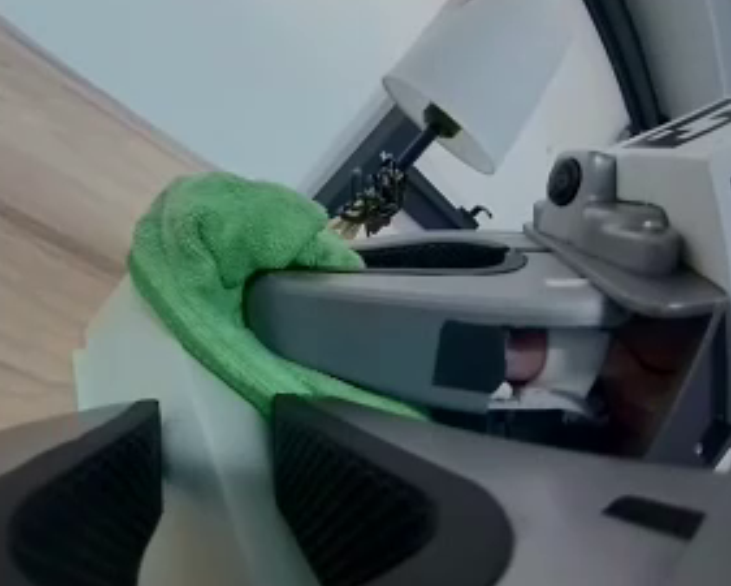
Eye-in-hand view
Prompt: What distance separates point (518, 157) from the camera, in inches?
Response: Roughly 46.4 in.

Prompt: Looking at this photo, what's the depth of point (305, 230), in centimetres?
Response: That's 12.4 cm.

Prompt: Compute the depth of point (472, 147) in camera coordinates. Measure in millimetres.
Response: Close to 403 mm.

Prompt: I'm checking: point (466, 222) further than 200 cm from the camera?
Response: No

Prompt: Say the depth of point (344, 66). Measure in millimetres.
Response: That's 806 mm.

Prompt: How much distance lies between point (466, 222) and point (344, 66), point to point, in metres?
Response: About 0.602 m, straight-line.

